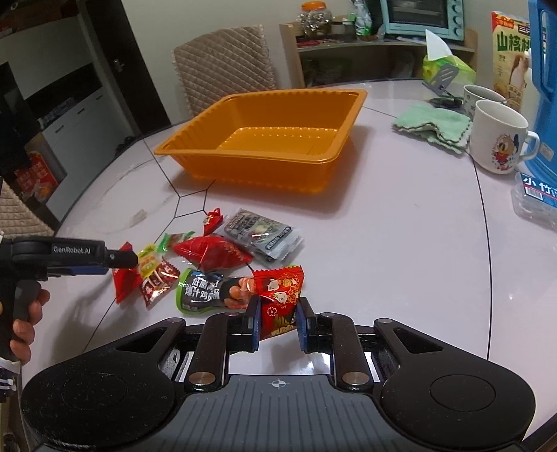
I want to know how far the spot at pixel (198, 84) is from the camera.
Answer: It's about 1.056 m away.
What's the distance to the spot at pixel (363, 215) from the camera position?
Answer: Close to 0.274 m.
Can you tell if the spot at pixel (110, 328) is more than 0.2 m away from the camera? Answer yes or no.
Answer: yes
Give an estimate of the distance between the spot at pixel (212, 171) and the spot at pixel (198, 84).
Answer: Close to 0.948 m.
